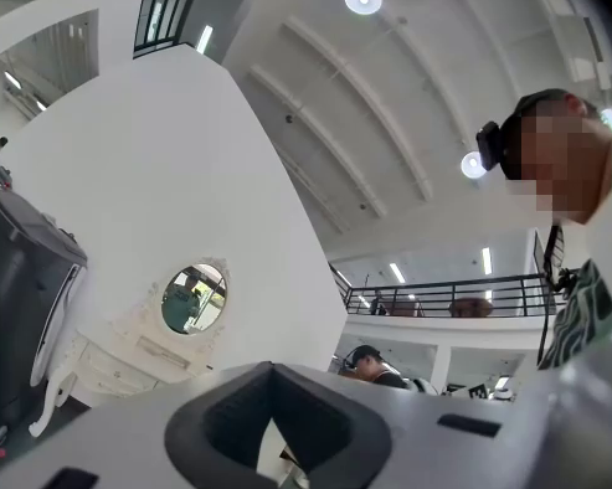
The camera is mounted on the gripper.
[INFO] the surface at <124, 147> distance from lens (feet): 3.3
[INFO] the surface at <106, 296> distance from lens (feet): 2.5
[INFO] the surface at <147, 291> camera range (feet): 3.1
[INFO] distance between the surface at <106, 296> and the surface at <358, 109> (feet): 19.7
[INFO] the surface at <314, 170> or the surface at <299, 344> farther away: surface at <314, 170>
[INFO] camera-to-surface at <186, 247> distance (feet): 4.0
[INFO] depth reading for the surface at <358, 109> (feet): 14.8
